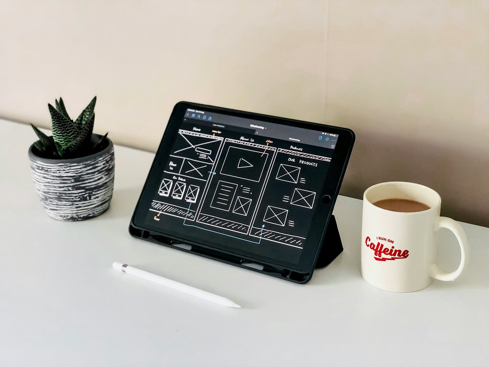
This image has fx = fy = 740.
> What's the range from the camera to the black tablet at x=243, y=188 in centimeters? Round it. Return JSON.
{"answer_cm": 85}
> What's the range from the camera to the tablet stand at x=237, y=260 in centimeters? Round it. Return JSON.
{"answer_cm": 82}
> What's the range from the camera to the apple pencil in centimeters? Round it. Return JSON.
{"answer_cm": 79}
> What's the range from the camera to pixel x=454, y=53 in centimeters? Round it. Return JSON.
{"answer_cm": 82}
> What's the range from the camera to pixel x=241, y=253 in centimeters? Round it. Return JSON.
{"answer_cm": 82}
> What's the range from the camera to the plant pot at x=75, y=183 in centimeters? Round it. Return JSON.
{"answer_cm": 89}
